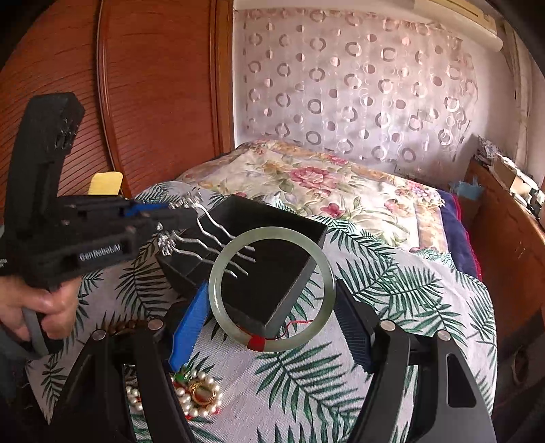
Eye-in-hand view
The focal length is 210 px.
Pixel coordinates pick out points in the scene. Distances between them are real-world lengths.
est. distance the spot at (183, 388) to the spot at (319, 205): 0.800 m
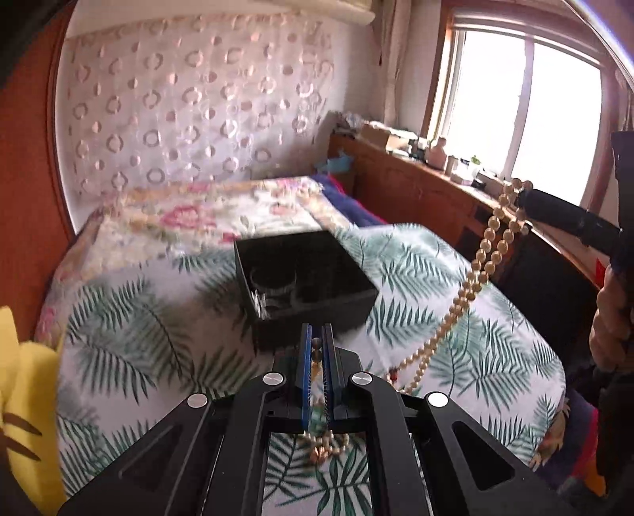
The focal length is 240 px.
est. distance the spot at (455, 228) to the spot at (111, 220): 1.827 m
